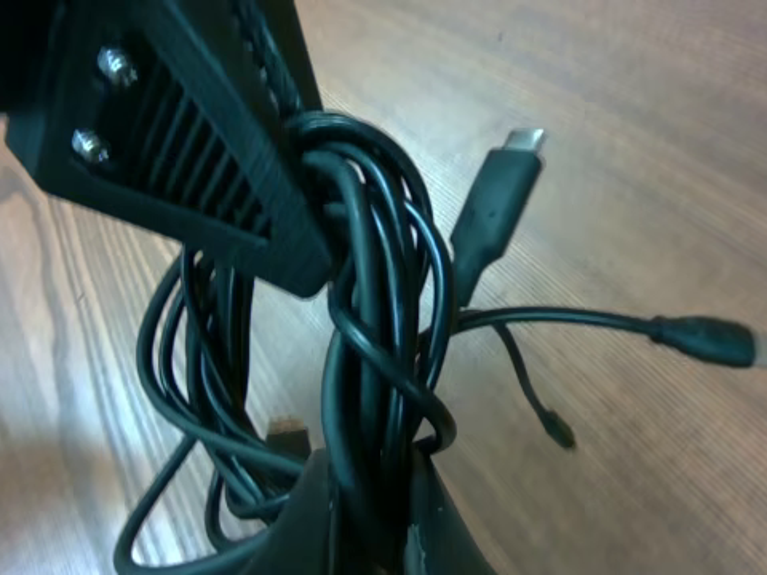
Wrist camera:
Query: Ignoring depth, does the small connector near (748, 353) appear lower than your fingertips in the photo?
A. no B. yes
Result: A
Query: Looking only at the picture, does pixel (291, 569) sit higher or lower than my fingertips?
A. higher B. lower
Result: B
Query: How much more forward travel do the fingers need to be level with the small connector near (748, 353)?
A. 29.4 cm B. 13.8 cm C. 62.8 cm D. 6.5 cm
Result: B
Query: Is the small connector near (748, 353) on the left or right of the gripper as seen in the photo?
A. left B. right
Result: B
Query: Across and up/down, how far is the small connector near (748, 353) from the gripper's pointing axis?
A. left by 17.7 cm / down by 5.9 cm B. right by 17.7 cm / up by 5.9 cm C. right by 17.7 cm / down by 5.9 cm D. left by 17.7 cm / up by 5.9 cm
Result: C
